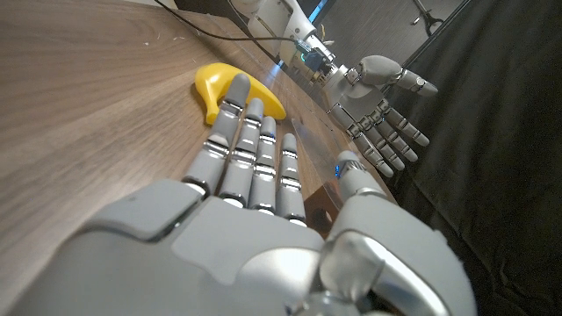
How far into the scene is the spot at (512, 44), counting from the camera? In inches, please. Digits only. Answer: 23.1
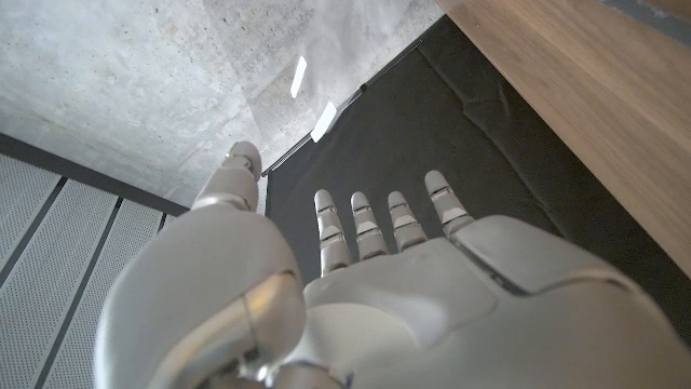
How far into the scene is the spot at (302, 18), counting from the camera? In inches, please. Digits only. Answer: 31.6
